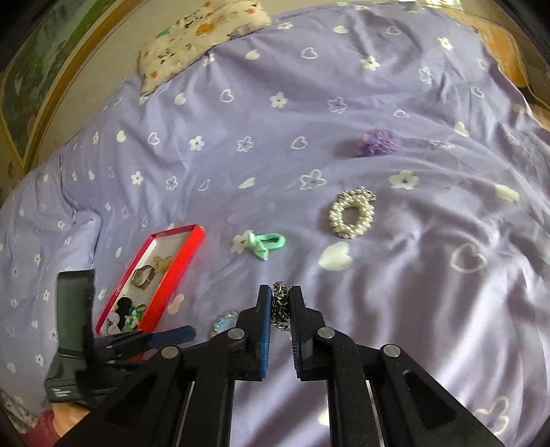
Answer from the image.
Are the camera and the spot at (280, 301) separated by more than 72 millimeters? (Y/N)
Y
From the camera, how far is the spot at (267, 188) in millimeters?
382 millimeters
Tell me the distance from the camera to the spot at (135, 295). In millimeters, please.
370 millimeters
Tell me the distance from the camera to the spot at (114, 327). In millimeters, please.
286 millimeters
